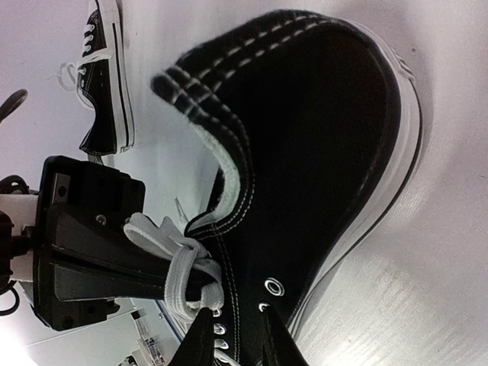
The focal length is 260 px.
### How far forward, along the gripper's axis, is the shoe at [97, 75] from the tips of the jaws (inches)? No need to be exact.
10 in.

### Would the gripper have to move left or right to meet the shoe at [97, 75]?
Left.

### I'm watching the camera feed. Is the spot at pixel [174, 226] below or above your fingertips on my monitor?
Above.

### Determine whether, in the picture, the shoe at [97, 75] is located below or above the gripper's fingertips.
Above.

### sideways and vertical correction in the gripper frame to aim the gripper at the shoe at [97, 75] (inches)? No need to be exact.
Left 7 in, up 3 in.

